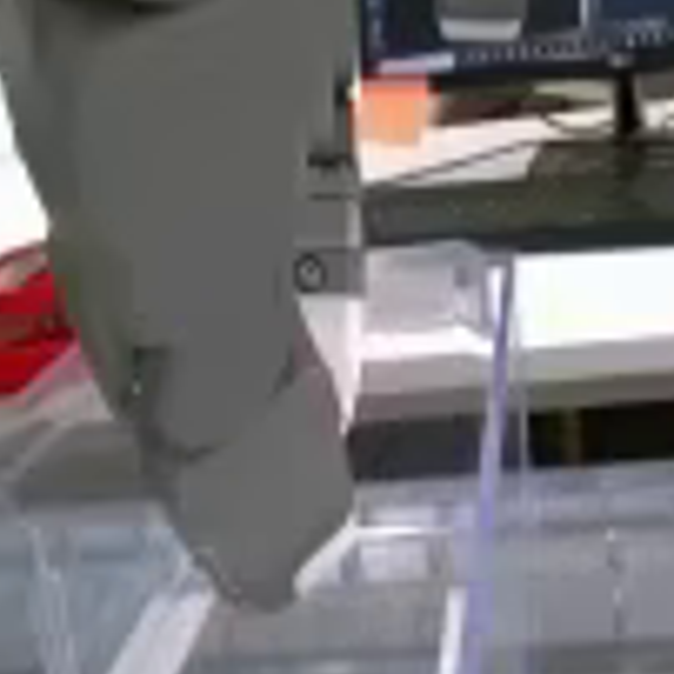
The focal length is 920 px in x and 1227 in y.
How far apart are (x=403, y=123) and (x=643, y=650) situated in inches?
28.47

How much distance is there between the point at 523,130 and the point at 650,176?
33.2cm

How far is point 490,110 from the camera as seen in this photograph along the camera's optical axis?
4.154ft

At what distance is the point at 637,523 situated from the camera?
248 mm

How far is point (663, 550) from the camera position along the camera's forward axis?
0.771 ft

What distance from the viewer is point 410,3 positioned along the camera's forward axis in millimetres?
914

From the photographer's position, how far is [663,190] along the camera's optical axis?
73.7 cm

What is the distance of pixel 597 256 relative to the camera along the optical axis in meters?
0.678

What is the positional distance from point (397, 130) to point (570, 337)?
15.02 inches

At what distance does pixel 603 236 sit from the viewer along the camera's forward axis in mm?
689

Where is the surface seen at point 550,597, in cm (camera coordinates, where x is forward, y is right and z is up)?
(22.9, 5.3, -4.9)

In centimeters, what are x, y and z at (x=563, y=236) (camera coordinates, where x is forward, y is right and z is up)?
(70.1, 17.8, 5.9)

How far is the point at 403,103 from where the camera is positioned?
90.4cm
